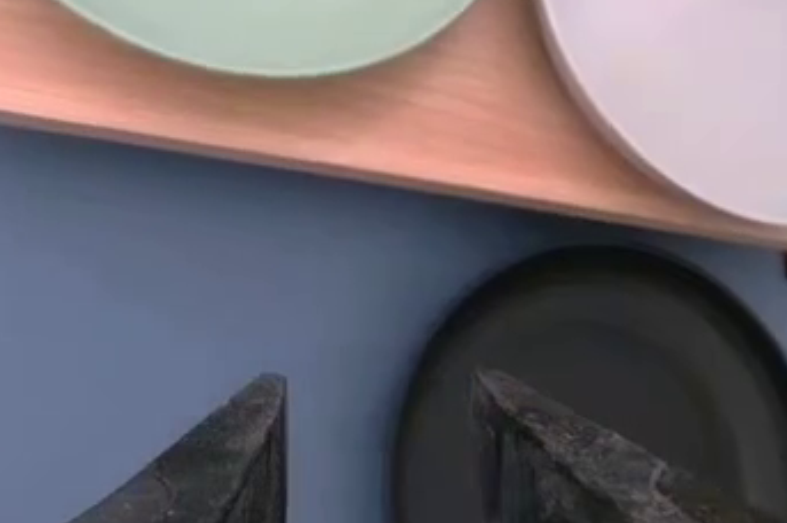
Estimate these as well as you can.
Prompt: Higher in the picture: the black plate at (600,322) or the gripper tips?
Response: the black plate at (600,322)

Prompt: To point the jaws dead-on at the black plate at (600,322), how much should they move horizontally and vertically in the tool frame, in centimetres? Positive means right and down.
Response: 11.1, 7.1

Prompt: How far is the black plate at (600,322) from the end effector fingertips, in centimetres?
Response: 24.3

